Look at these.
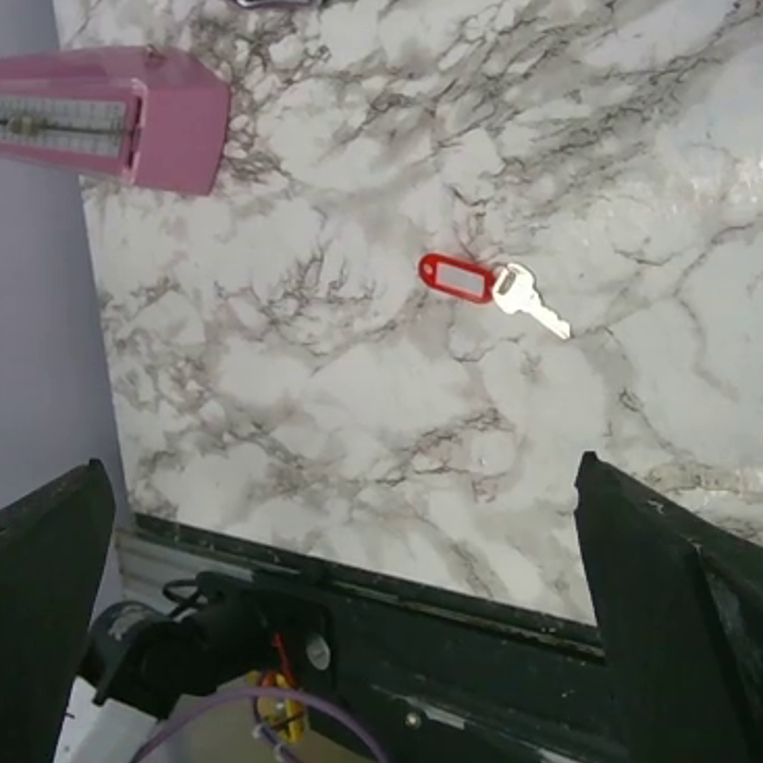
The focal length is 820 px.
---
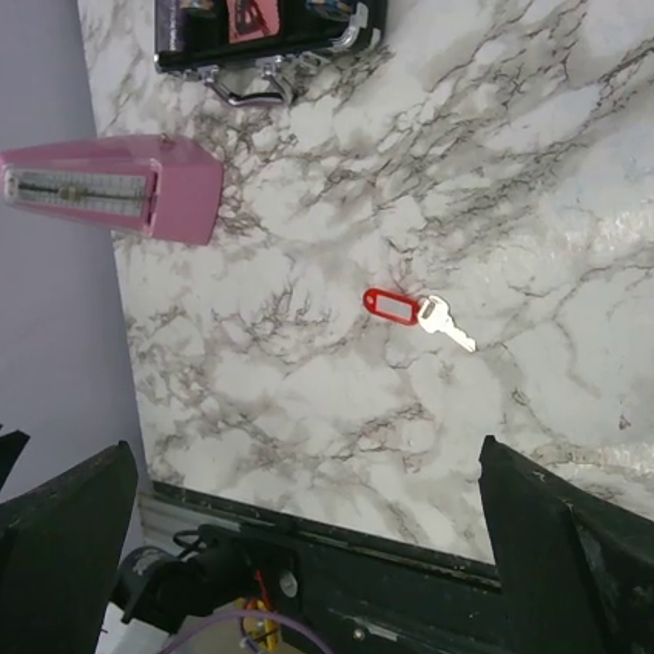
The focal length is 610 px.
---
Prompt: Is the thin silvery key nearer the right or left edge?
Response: right

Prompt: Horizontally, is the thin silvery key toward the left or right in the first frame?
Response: right

